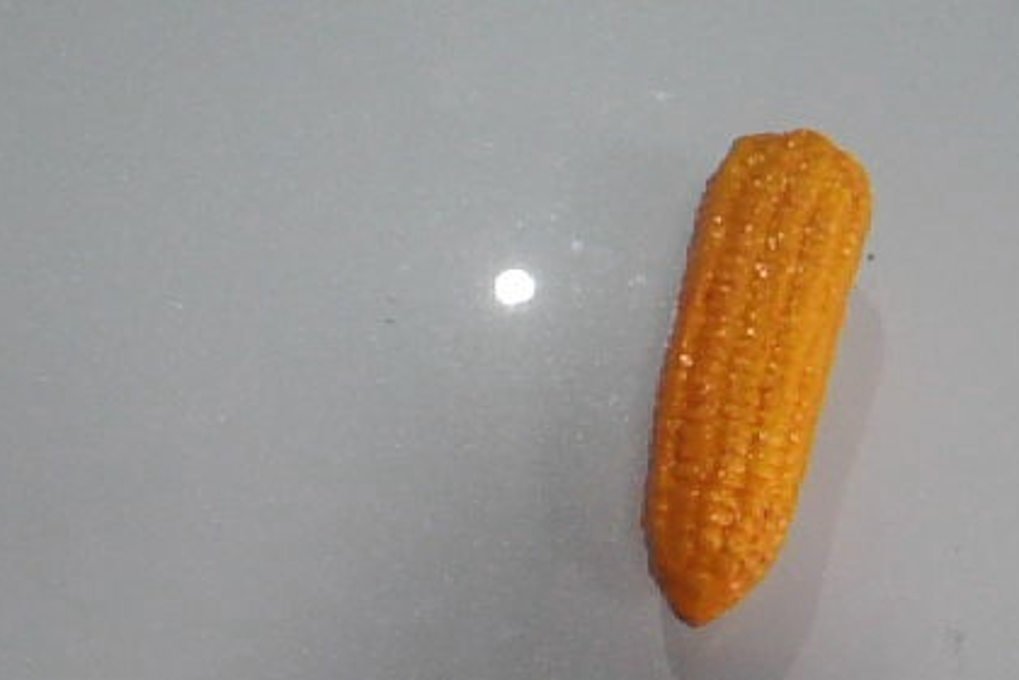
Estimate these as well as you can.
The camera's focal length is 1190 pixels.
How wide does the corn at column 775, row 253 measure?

roughly 41 mm

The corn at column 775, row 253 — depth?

roughly 305 mm

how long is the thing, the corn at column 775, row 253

roughly 133 mm

